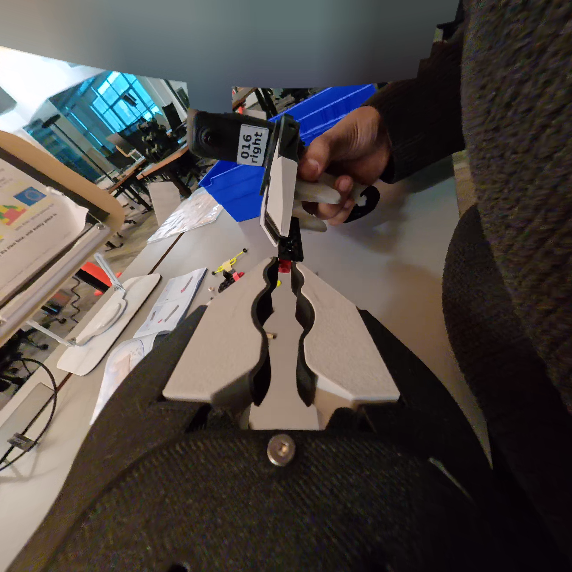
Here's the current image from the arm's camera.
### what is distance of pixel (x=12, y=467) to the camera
33.7 centimeters

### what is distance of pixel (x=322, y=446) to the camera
5.1 centimeters

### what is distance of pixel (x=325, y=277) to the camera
28.3 centimeters

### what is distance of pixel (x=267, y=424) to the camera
20.5 centimeters

